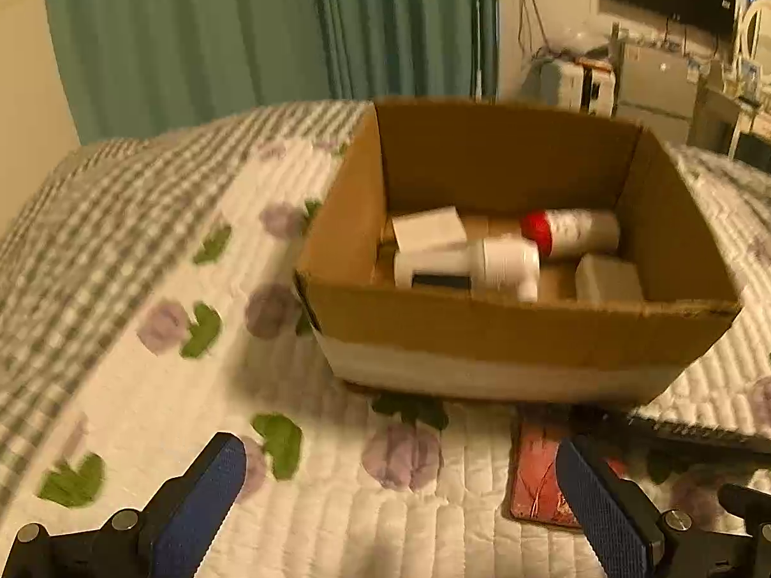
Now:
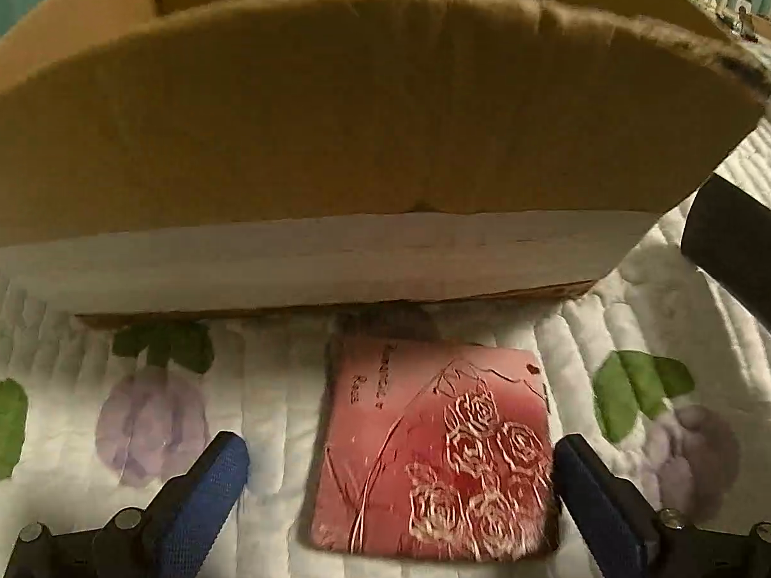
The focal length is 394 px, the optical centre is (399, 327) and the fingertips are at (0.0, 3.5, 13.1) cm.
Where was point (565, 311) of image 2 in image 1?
[637, 412]
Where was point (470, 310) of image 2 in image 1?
[586, 410]
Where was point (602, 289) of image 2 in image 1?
[660, 400]
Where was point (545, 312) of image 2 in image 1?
[626, 413]
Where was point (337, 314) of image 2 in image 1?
[516, 406]
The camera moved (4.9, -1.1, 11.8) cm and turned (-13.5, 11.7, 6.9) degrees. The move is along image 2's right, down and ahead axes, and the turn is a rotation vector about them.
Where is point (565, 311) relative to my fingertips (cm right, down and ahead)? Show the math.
In image 1: (637, 412)
Lens distortion: too large to triangulate
Depth ≈ 14.2 cm
Right of the camera ≈ 6.4 cm
Down from the camera ≈ -0.7 cm
From the fingertips = (right, down, depth) − fingertips = (6.4, -0.7, 14.2) − (0.0, 3.5, 13.1) = (6.4, -4.2, 1.1) cm
If I closed now, would that point be between the fingertips? no
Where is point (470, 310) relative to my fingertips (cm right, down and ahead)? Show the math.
In image 1: (586, 410)
Lens distortion: too large to triangulate
Depth ≈ 14.2 cm
Right of the camera = (x − centre x) × depth ÷ focal length = (470 − 399) × 14.2 ÷ 394 = 2.6 cm
Down from the camera = (y − centre y) × depth ÷ focal length = (310 − 327) × 14.2 ÷ 394 = -0.6 cm
From the fingertips = (right, down, depth) − fingertips = (2.6, -0.6, 14.2) − (0.0, 3.5, 13.1) = (2.6, -4.1, 1.1) cm
If I closed now, would that point be between the fingertips? no
